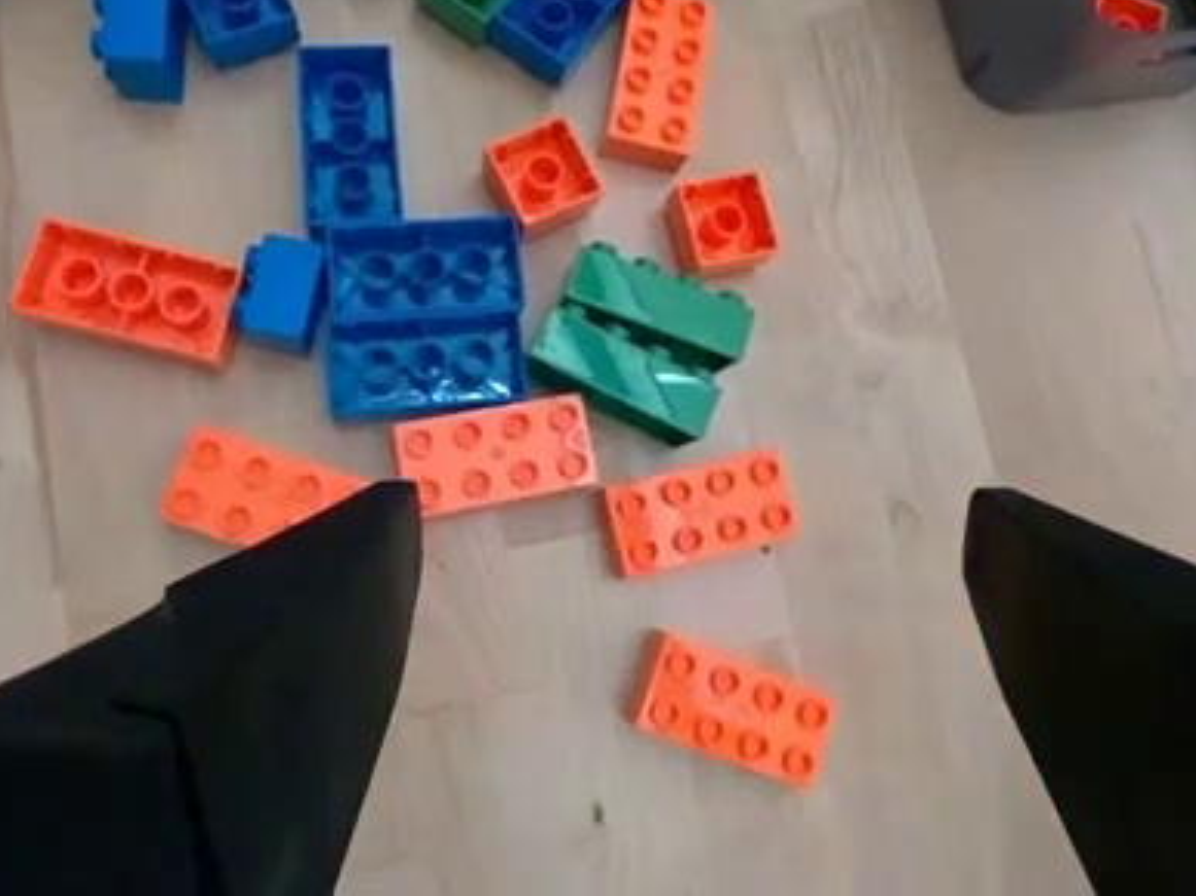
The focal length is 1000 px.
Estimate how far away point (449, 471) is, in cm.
31.7
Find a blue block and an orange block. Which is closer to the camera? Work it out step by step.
Blue block: pixel (560, 10), depth: about 36.1 cm
Orange block: pixel (115, 288), depth: about 30.9 cm
Compare the depths: 30.9 < 36.1
Closer: orange block
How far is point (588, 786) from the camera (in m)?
0.328
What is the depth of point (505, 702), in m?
0.328
